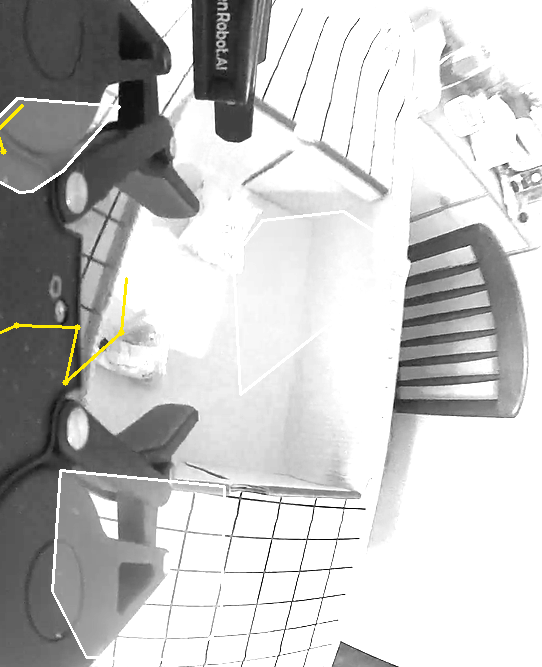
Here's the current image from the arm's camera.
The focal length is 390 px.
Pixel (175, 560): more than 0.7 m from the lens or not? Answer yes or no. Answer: No.
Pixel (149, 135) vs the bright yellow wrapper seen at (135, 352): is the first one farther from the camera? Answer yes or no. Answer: No.
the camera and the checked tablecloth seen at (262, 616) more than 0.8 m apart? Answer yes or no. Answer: No.
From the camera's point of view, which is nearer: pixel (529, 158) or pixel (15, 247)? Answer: Pixel (15, 247).
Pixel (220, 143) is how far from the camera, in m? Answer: Around 0.322 m.
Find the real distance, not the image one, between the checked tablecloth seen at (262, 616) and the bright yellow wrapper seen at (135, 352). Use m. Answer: Around 0.301 m.
